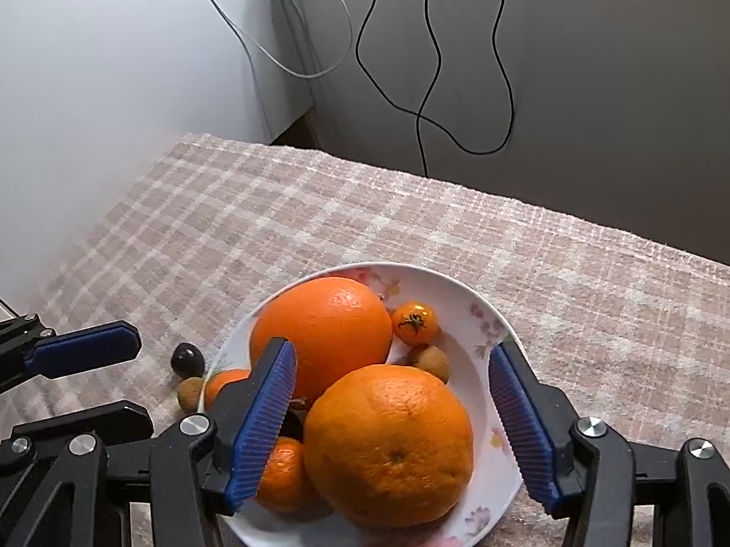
Working right-to-left across the frame, which of the dark plum-like fruit near (189, 357) and the small orange tomato near (414, 323) gets handled last, the small orange tomato near (414, 323) or the dark plum-like fruit near (189, 357)?
The dark plum-like fruit
If the image were rotated 90 degrees counterclockwise, would the small tan fruit near (190, 393) be below or above the small orange tomato near (414, 323)?
Below
If you cut the picture in two and binned the half with the small tan fruit near (190, 393), which half, left or right, did you bin?
Left
